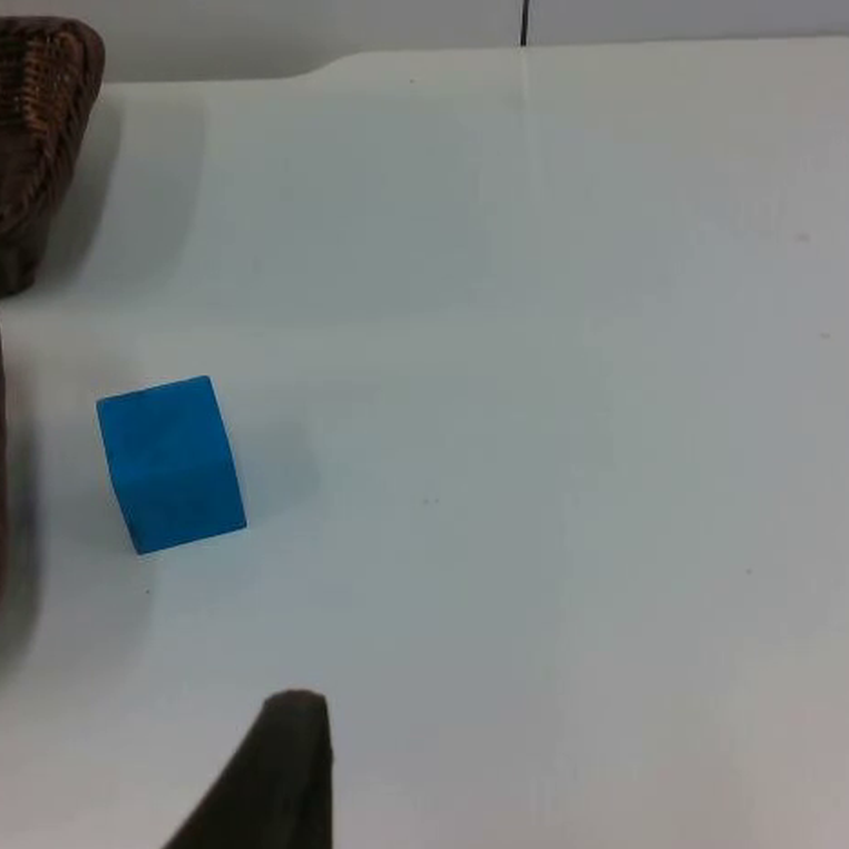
breadth of the blue cube at (171, 463) (millimeters) = 48
